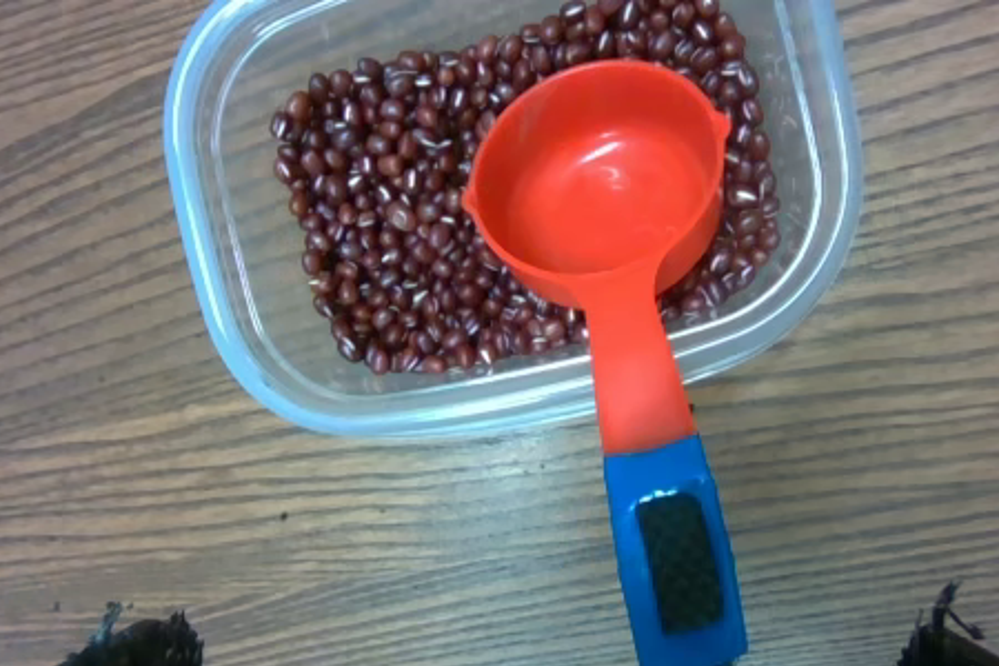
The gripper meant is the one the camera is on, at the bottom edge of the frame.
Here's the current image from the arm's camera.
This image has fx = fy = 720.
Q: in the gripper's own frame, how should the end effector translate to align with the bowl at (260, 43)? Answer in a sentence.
It needs 2.9 inches left and 3.0 inches up.
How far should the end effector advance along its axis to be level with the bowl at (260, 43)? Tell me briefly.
Looks like 5.0 inches.
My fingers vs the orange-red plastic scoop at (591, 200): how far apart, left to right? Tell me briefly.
About 0.4 inches right, I think.
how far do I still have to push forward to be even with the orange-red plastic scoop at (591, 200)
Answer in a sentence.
That'd be 5.3 inches.
